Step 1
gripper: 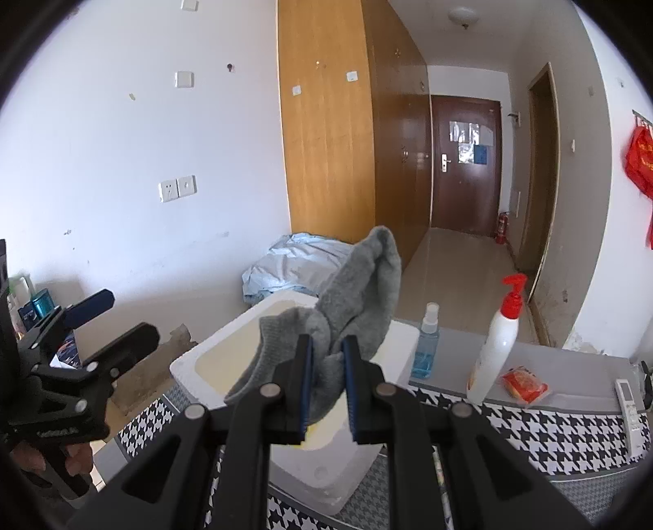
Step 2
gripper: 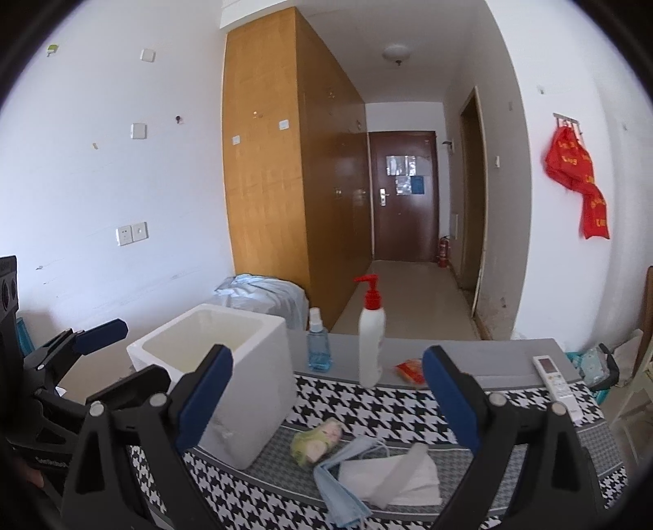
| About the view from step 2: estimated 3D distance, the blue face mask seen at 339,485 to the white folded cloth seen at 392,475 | 7.1 cm |
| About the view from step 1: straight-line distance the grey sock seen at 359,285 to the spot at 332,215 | 138.0 cm |
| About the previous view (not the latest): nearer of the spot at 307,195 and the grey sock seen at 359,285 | The grey sock seen at 359,285 |
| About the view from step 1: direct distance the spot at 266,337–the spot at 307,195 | 146.0 cm |
